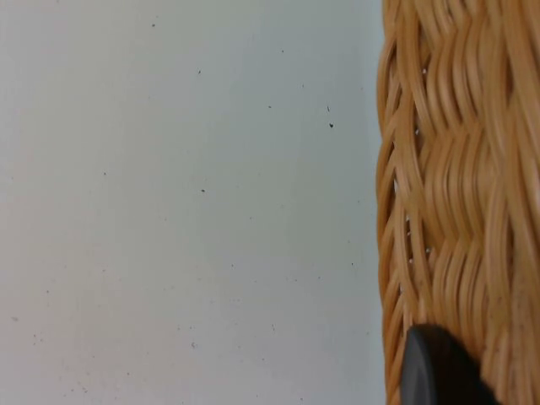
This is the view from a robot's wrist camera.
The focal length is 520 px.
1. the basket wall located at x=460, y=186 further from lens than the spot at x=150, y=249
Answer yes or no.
No.
